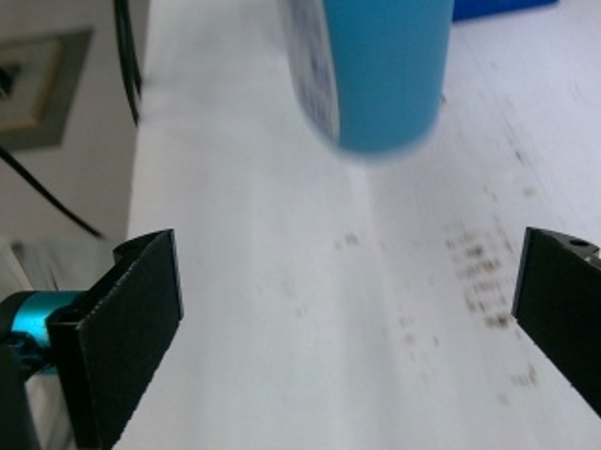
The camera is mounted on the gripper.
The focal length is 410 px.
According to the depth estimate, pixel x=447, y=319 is 24.3 cm from the camera.
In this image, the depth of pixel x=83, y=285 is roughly 41.0 cm.
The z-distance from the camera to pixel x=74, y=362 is 6.1 cm.
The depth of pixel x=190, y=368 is 25.2 cm.
